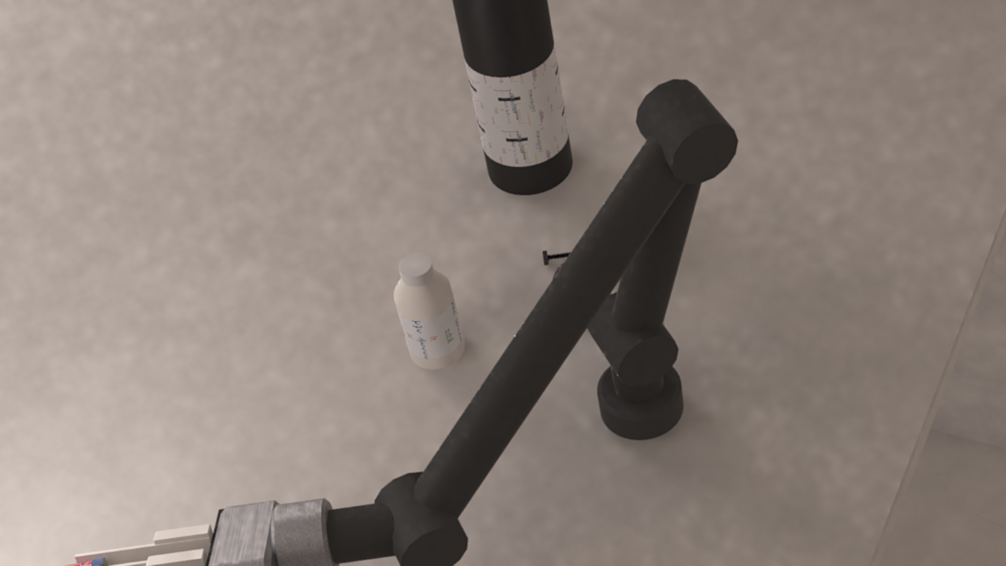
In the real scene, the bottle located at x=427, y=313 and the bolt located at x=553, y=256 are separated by 0.6 feet, point to point.
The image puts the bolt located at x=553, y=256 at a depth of 5.4 feet.
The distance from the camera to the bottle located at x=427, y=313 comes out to 5.0 feet.
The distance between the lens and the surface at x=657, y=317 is 4.6 feet.
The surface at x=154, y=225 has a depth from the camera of 5.8 feet.
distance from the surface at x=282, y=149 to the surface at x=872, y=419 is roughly 2.3 feet
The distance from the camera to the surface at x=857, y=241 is 5.3 feet.
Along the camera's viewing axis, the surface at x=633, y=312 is 4.6 feet out.
